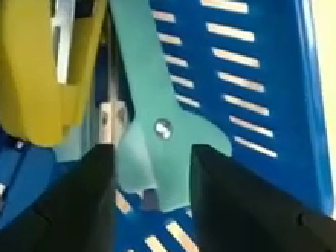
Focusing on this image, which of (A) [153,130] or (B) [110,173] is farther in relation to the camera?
(A) [153,130]

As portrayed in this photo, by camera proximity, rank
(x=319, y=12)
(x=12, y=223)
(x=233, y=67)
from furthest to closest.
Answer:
(x=319, y=12)
(x=233, y=67)
(x=12, y=223)

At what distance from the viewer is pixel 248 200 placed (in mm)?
80

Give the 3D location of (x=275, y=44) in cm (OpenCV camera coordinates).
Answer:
(2.2, -1.7, 10.4)

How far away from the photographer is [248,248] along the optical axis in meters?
0.077

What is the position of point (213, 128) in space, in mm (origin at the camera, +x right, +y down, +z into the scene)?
(11, 1, 132)

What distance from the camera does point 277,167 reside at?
5.10 inches

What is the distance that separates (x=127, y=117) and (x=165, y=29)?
1.04 inches

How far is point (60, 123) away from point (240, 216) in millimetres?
48

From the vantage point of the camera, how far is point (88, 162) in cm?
9.3

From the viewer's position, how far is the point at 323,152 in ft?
0.387

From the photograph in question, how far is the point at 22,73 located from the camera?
10.4cm

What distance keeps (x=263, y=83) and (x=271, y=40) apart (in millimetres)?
13

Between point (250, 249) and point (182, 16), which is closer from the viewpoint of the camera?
point (250, 249)

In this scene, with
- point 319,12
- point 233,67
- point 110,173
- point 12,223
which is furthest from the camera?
point 319,12

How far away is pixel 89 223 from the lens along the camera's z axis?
6.9cm

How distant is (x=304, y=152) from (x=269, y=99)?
0.015 metres

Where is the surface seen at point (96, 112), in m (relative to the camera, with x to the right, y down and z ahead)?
(-0.017, -0.003, 0.118)

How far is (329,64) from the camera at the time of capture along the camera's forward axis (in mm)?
200

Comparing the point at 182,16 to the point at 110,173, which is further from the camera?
the point at 182,16

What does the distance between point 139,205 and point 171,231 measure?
1.2cm

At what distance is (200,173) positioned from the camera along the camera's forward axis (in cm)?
9.7
